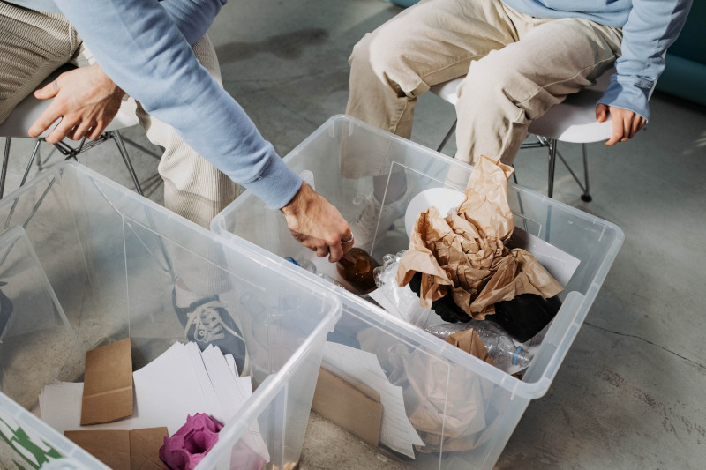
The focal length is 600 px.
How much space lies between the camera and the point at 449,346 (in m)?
0.80

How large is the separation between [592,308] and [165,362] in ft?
3.03

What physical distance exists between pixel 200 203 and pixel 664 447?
0.96 metres

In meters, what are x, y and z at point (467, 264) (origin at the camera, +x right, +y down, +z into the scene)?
(0.18, 0.05, 0.96)

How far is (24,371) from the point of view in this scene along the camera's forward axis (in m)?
1.07

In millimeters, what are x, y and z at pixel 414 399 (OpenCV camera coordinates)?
(92, 249, 911)

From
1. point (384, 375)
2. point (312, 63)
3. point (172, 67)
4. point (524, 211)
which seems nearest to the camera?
point (172, 67)

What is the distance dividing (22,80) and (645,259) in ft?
4.63

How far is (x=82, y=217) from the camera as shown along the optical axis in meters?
1.05

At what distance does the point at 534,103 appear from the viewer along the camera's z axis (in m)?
1.10

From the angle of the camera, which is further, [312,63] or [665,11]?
[312,63]

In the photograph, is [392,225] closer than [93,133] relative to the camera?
No

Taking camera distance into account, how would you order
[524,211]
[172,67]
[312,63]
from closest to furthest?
[172,67] → [524,211] → [312,63]

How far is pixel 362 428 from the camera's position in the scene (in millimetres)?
1044

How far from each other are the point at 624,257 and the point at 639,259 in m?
0.04

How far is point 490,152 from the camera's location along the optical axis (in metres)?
1.13

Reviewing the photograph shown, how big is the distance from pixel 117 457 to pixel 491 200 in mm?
725

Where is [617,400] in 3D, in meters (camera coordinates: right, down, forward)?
(0.52, 0.33, 1.19)

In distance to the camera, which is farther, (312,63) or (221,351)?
(312,63)

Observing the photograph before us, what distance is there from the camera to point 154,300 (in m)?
1.12

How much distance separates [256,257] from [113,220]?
293 millimetres

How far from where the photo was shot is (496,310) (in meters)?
0.99

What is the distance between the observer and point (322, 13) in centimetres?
232
